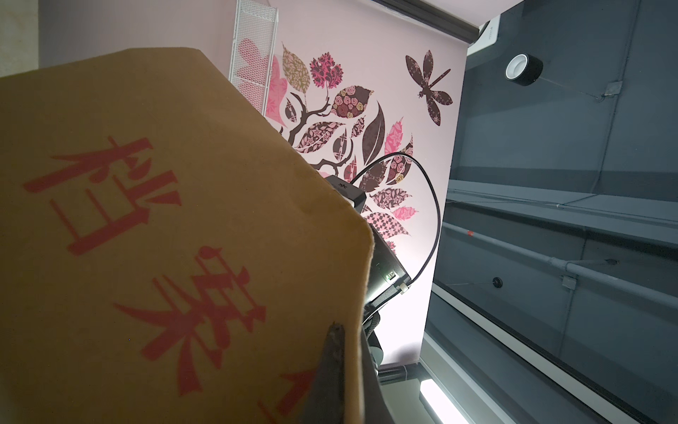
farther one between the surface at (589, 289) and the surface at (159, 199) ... The surface at (589, 289).
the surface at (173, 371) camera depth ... 8.2 cm.
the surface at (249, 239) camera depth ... 10.5 cm.
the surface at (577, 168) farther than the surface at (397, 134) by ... 136.2 cm.
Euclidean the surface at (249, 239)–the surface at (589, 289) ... 281.8 cm.
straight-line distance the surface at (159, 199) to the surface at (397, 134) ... 67.2 cm.
